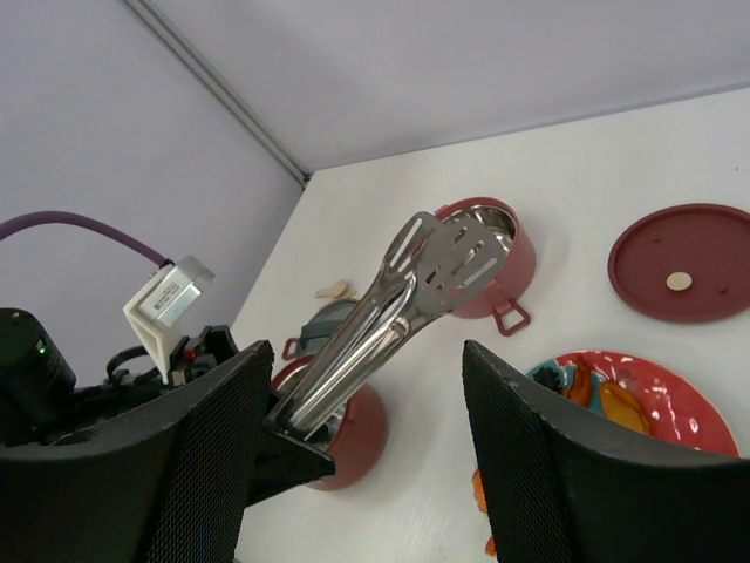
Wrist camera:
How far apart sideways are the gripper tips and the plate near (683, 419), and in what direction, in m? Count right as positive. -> 0.262
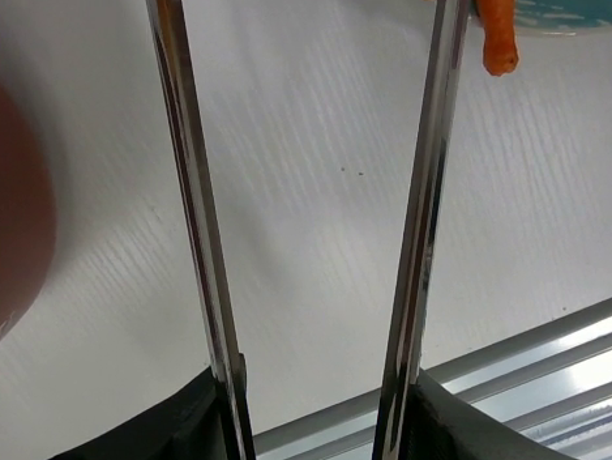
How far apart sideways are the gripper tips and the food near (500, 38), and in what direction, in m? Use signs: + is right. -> 0.058
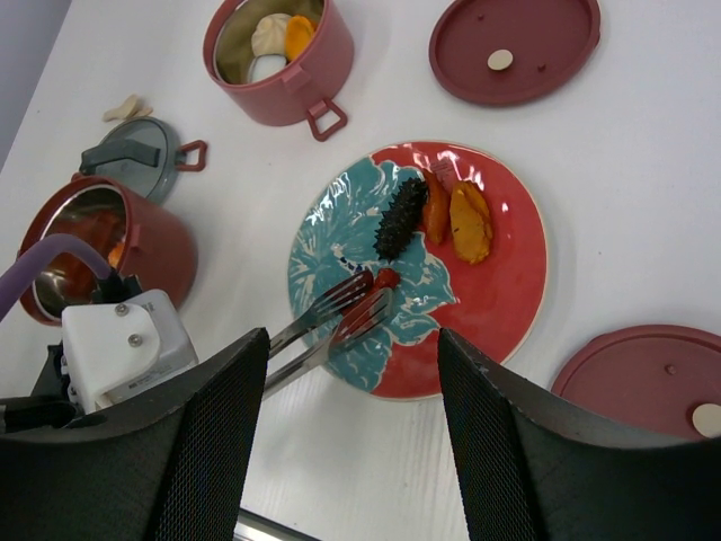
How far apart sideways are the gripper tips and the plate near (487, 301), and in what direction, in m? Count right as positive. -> 0.099
